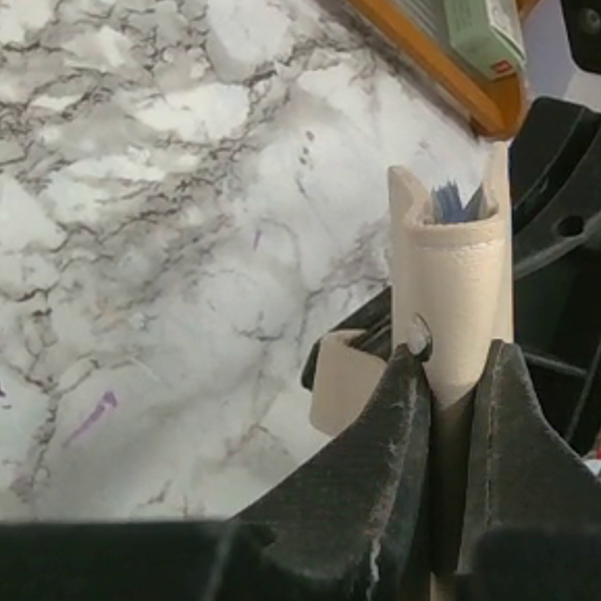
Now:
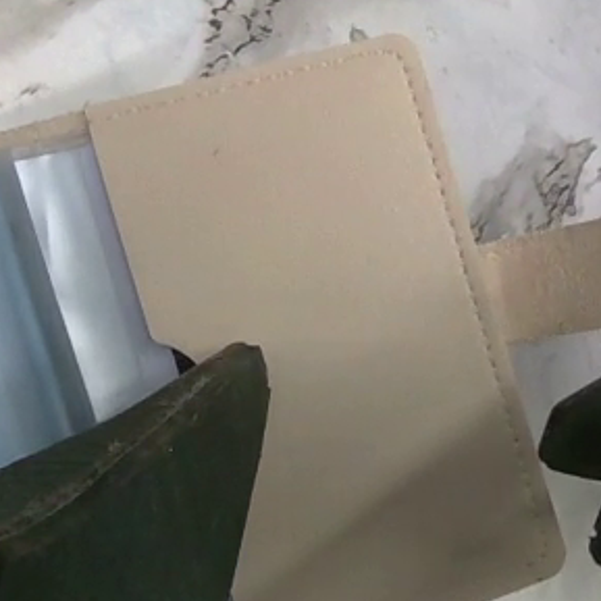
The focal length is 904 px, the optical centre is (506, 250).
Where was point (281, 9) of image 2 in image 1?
[278, 112]
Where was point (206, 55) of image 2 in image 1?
[248, 119]
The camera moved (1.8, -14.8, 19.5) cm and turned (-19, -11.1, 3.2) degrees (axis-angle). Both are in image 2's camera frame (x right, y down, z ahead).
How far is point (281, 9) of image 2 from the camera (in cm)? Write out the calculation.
Same point in image 1: (278, 112)
Lens distortion: small
Without the rotation = (278, 112) rotated by (19, 11.1, -3.2) degrees = (428, -205)
Shift in y = -205 - 9 = -214 px
Pixels from centre = -205 - 250 = -455 px
Depth = (focal length * move down - pixels from centre * move ahead) / shift = (904 * (-14.8) - (-455) * 19.5) / (-214) = (-13379.2 - (-8872.5)) / (-214) = -4506.7 / (-214) = 21.1 cm
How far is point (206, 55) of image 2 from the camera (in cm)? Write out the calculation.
Same point in image 1: (248, 119)
Lens distortion: small
Without the rotation = (248, 119) rotated by (19, 11.1, -3.2) degrees = (398, -193)
Shift in y = -193 - 55 = -248 px
Pixels from centre = -193 - 250 = -443 px
Depth = (focal length * move down - pixels from centre * move ahead) / shift = (904 * (-14.8) - (-443) * 19.5) / (-248) = (-13379.2 - (-8638.5)) / (-248) = -4740.7 / (-248) = 19.1 cm
